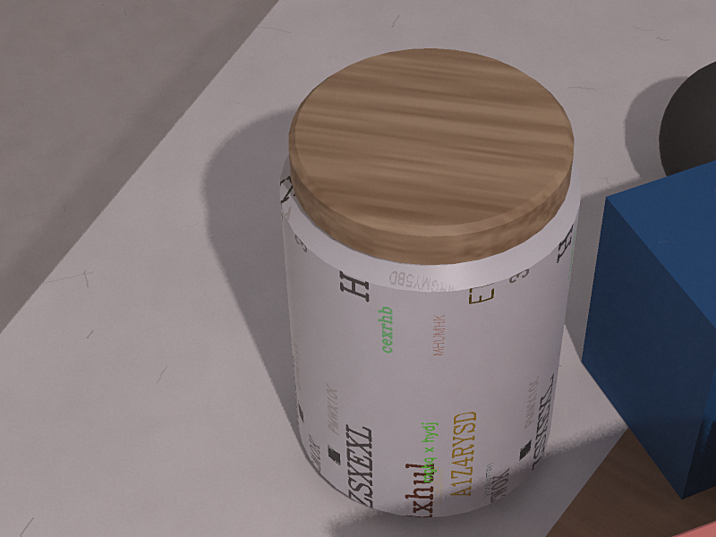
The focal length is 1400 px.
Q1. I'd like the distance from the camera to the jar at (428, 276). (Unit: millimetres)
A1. 387

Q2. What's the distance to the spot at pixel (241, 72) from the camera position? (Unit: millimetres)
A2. 644

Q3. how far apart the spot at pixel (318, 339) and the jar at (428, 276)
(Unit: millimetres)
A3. 54

